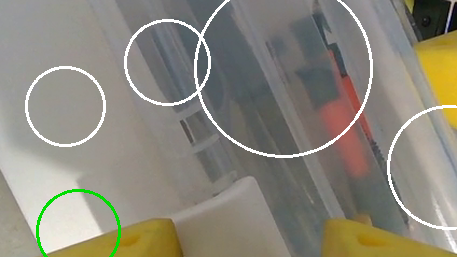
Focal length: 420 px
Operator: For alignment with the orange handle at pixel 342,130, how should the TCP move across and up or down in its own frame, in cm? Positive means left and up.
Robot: [-2.4, +1.4]
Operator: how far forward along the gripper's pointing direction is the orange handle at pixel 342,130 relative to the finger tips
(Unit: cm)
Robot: 2.4
